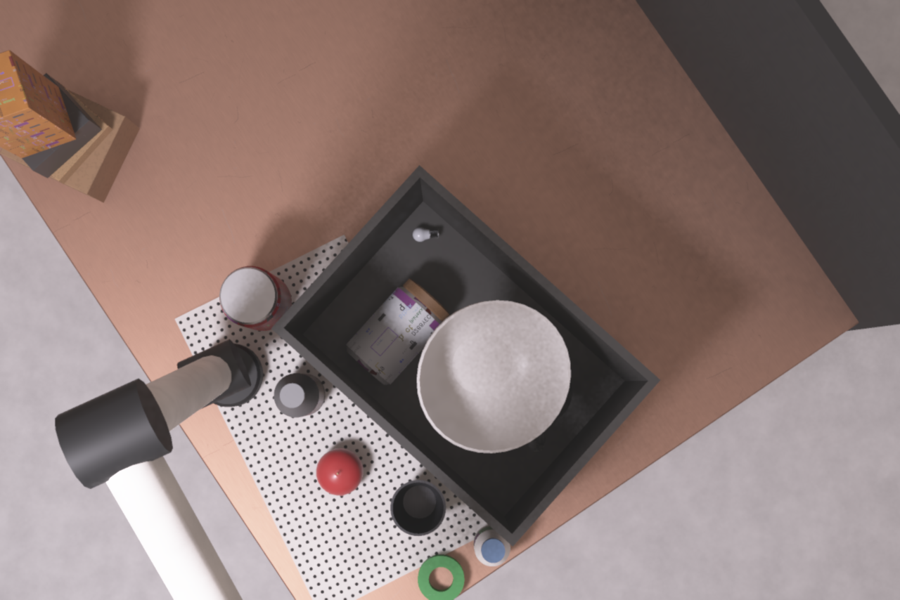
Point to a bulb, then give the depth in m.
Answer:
[424, 234], 1.835 m

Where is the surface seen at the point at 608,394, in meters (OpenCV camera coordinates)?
(0.210, 0.125, 1.840)

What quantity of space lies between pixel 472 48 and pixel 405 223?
0.833 feet

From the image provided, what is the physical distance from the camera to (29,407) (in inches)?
101.68

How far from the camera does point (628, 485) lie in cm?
257.7

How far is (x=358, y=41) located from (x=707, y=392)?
664mm

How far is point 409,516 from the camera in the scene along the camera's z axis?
5.971 ft

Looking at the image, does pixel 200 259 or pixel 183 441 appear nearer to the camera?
pixel 200 259

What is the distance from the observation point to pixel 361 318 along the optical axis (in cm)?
184.5

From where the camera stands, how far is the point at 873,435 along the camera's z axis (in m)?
2.58

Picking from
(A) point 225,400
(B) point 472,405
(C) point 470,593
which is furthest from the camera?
(C) point 470,593

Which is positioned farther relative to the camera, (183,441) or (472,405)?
(183,441)

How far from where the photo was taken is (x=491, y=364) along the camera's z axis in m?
1.69

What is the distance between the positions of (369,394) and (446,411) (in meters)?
0.20

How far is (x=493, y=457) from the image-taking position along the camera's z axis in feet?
6.02

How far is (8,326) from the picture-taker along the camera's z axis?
2592 mm

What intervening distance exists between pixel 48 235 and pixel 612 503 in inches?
45.98

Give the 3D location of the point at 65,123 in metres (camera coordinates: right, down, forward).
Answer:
(-0.458, -0.210, 1.650)
